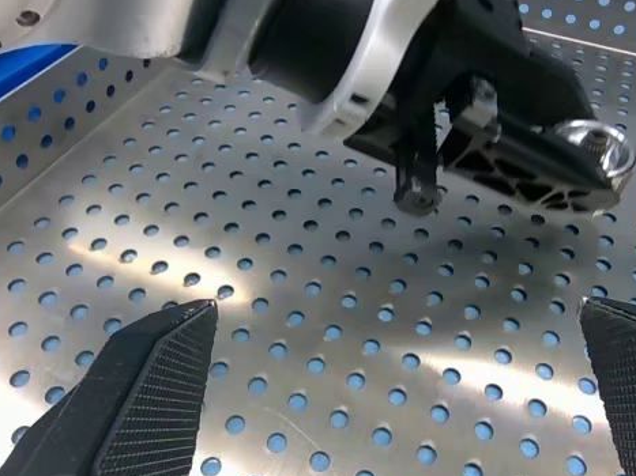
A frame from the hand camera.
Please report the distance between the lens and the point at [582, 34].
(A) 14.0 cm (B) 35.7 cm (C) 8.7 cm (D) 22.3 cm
B
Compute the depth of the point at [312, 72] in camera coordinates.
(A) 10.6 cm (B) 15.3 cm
B
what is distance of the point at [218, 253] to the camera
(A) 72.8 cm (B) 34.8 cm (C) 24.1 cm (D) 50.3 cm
C
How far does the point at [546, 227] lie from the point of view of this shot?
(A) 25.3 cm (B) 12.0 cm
A
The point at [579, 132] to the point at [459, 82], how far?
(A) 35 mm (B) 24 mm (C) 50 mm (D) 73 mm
D
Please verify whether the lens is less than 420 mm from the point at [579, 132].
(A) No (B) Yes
B
